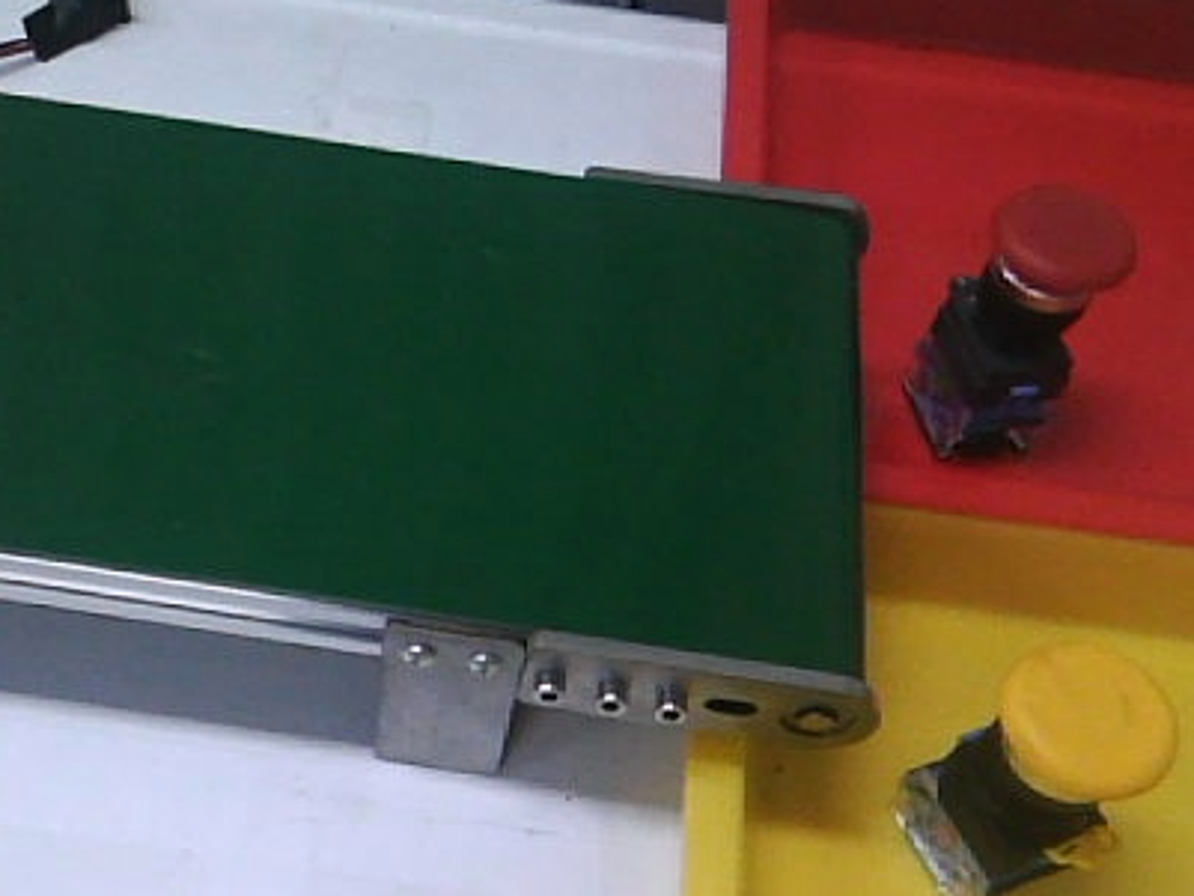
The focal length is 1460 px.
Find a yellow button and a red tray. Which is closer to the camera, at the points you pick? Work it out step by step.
Yellow button: pixel (1088, 718), depth ≈ 32.5 cm
Red tray: pixel (921, 93), depth ≈ 53.8 cm
Compare the depths: 32.5 < 53.8
Answer: yellow button
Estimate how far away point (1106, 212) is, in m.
0.398
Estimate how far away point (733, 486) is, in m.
0.360
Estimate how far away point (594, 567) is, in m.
0.346
